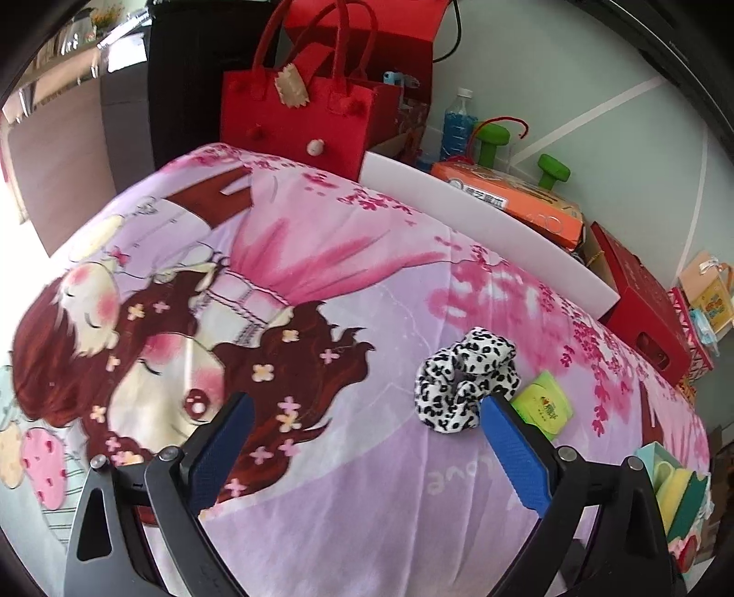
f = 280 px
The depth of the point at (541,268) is 31.4 cm.
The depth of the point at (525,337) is 23.4 cm.
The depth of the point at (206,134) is 38.5 cm.
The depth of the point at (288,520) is 11.5 cm.
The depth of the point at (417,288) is 23.6 cm.
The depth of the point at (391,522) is 12.5 cm.
